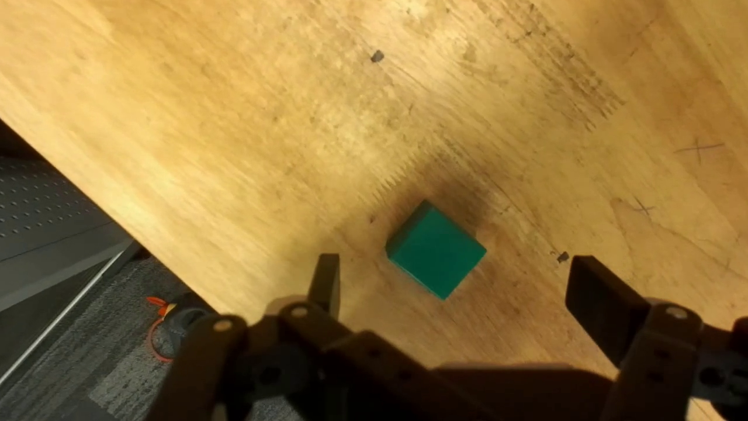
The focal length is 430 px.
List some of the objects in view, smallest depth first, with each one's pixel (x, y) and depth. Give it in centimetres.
1. green cube: [429, 247]; 19.4 cm
2. gray perforated metal cabinet: [51, 233]; 72.0 cm

